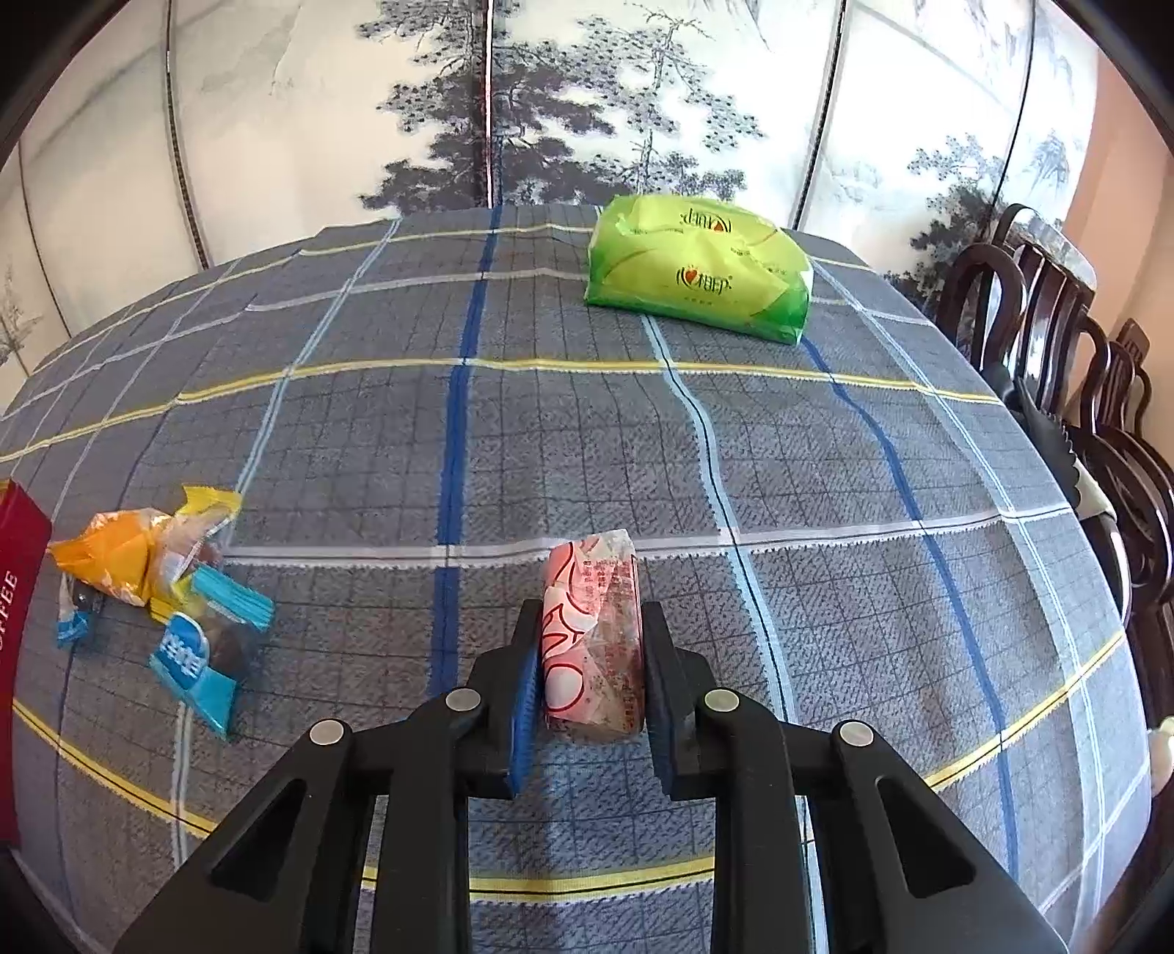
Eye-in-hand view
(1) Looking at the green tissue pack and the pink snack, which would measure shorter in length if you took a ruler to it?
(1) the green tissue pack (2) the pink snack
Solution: (2) the pink snack
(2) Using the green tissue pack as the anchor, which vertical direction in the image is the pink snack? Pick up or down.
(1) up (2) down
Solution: (2) down
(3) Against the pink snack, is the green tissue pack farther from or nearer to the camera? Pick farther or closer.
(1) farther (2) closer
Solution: (1) farther
